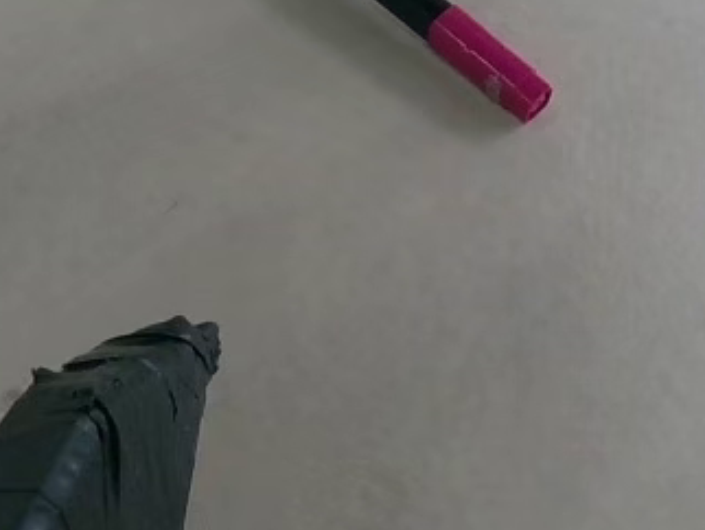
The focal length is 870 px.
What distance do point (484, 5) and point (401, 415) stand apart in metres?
0.11

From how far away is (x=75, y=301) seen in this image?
0.516 ft

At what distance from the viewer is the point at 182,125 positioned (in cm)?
18.2

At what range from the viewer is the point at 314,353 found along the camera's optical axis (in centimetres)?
15.6

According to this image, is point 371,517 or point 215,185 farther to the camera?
point 215,185

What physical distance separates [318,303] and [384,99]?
0.180ft

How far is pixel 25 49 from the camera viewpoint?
0.622ft

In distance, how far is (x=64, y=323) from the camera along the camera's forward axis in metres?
0.15

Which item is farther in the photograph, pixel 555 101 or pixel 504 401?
pixel 555 101

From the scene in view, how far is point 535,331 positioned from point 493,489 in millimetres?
33

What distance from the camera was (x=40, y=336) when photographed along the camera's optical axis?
0.502 ft

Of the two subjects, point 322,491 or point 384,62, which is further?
point 384,62

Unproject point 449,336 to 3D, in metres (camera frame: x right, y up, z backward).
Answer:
(0.018, -0.013, -0.161)

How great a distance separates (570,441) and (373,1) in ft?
0.38

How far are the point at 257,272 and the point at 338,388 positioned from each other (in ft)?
0.09

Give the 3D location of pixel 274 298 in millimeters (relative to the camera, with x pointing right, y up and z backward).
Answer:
(-14, -6, -161)

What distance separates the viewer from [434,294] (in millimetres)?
166

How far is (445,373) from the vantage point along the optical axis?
156mm

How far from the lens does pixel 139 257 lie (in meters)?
0.16

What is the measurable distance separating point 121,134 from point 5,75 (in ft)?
0.10

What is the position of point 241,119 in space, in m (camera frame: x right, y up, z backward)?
(-0.023, 0.031, -0.185)
